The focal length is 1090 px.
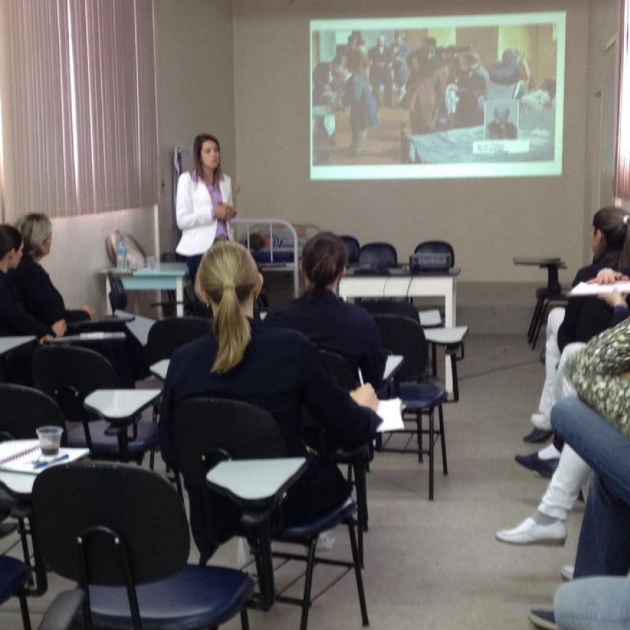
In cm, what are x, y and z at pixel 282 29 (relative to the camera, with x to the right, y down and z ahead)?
(-33, -289, 1128)

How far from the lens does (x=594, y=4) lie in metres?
10.7

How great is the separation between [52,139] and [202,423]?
4.43 m

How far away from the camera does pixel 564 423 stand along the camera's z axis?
2858 millimetres

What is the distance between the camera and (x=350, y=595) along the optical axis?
3.58 metres

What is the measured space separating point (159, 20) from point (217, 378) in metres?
6.81

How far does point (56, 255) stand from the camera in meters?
6.92

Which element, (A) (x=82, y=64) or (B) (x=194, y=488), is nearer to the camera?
(B) (x=194, y=488)

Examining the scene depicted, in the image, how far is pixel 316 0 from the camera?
11195mm

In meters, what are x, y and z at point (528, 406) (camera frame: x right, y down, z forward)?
(1.26, 0.55, 6.57)

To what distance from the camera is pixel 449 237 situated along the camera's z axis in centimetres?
1129

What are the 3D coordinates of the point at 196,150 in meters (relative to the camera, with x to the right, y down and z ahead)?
(-0.81, -1.12, 7.50)

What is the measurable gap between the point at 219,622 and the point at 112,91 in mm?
6058

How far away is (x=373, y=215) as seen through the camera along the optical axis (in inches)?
446

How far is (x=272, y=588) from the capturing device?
8.99ft

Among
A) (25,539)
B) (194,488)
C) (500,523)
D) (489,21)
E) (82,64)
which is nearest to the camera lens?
(194,488)

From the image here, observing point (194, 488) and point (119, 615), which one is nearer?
point (119, 615)

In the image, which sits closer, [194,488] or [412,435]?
[194,488]

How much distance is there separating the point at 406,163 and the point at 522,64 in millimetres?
1446

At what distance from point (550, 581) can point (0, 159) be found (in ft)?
12.8

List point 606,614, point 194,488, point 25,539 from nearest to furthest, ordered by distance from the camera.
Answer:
point 606,614 < point 194,488 < point 25,539

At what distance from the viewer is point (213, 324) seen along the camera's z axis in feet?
9.54

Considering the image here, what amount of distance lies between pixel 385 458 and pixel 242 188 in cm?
663
